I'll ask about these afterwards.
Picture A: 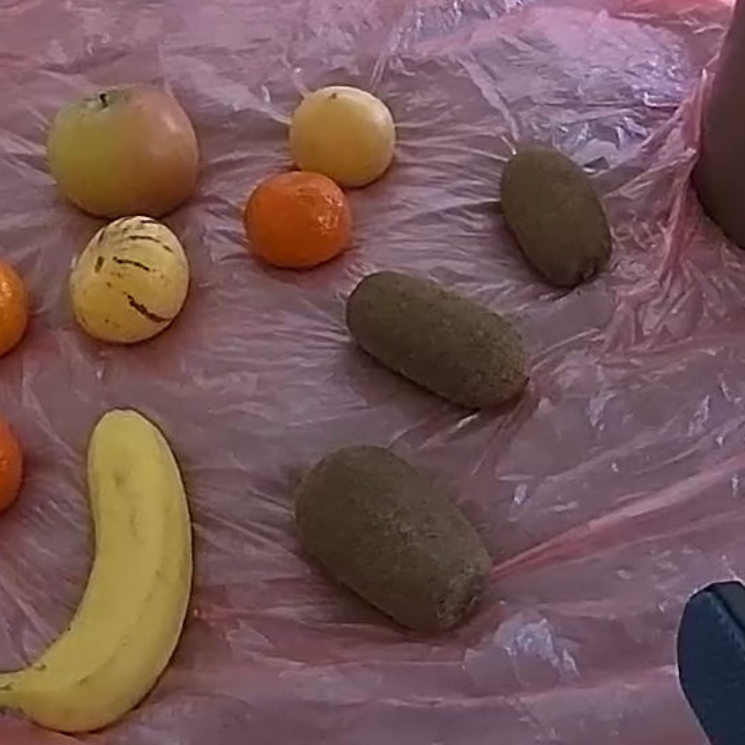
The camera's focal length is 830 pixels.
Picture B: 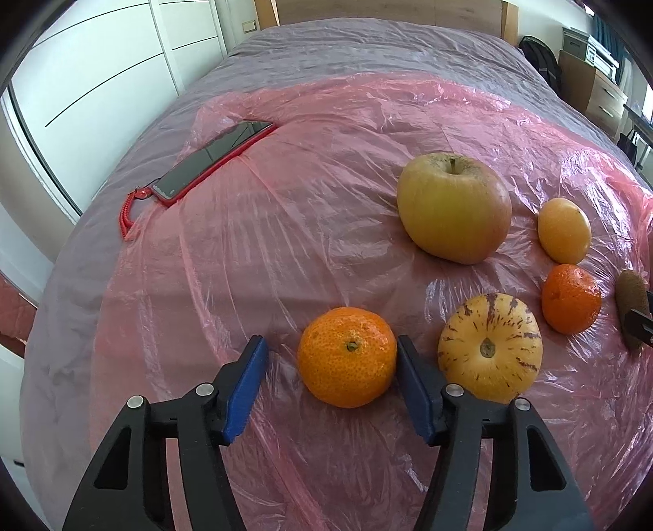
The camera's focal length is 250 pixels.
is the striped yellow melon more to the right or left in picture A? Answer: left
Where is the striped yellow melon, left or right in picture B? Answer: right
